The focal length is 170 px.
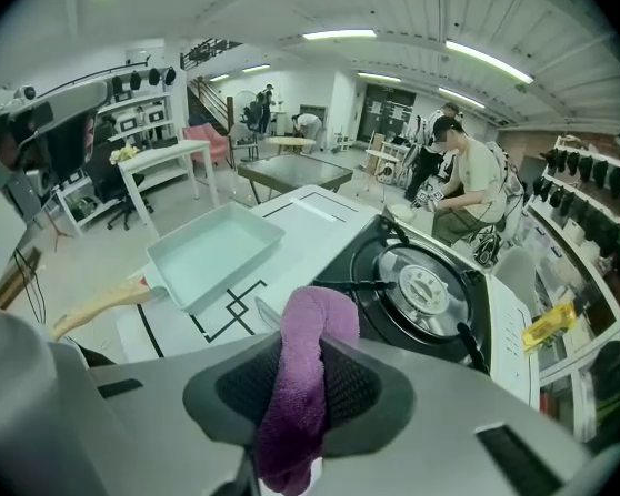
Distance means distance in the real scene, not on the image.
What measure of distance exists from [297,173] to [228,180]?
6.925 ft

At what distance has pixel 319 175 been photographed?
1.056 m

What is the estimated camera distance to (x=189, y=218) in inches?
66.39

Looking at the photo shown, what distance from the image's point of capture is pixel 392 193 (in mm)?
2928

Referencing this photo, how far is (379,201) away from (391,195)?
0.495 meters

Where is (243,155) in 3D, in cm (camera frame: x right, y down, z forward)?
(-160.7, -228.6, 366.0)

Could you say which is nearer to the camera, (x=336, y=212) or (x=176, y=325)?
(x=176, y=325)

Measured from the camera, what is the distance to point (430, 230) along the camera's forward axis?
217.8cm

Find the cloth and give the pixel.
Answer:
(309,384)

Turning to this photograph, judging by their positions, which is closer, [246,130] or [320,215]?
[320,215]

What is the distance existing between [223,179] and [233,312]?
9.890ft

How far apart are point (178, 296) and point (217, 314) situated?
0.071 meters

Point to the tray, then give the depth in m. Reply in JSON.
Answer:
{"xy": [209, 254], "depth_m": 0.275}

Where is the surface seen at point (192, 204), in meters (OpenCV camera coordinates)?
(-1.539, -0.581, 1.893)

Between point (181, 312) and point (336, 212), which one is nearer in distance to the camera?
point (181, 312)

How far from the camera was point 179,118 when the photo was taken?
2.039 m

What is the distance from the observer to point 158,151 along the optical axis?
1.104m

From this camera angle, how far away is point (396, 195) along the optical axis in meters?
2.880

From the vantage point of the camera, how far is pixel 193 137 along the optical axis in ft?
7.803
